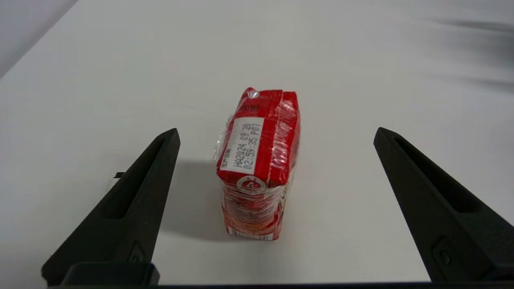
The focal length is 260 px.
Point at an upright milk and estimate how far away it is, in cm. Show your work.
Position in the image: (257, 160)
Endpoints: (219, 153), (292, 169)
Span in the image = √((292 - 219)² + (169 - 153)²) = 75 px
Actual span ≈ 3.0 cm
Depth = focal length × actual span / span in the image = 260 × 3.0 / 75 = 10.4 cm
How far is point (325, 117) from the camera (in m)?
0.225
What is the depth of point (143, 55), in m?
0.262
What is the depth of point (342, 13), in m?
0.319
